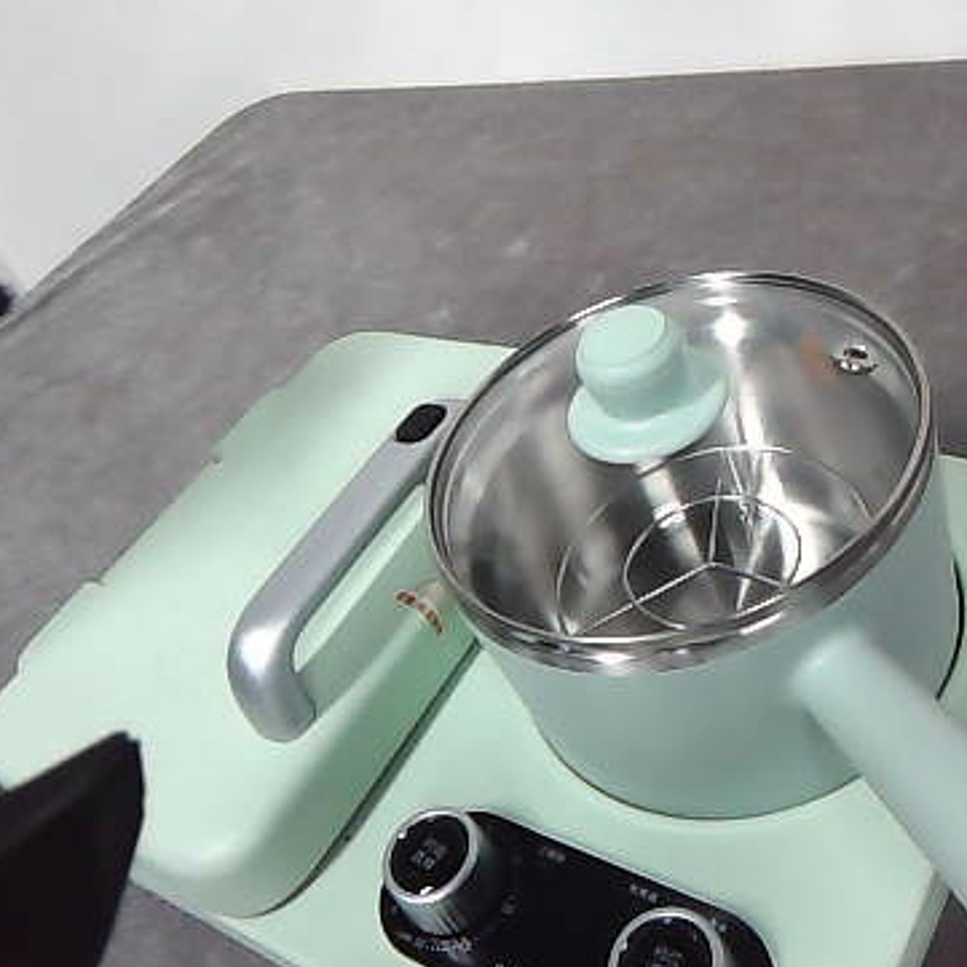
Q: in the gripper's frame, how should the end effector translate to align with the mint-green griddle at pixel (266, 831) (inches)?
3.8 inches left; 6.9 inches down

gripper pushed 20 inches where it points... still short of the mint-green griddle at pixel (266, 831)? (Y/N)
N

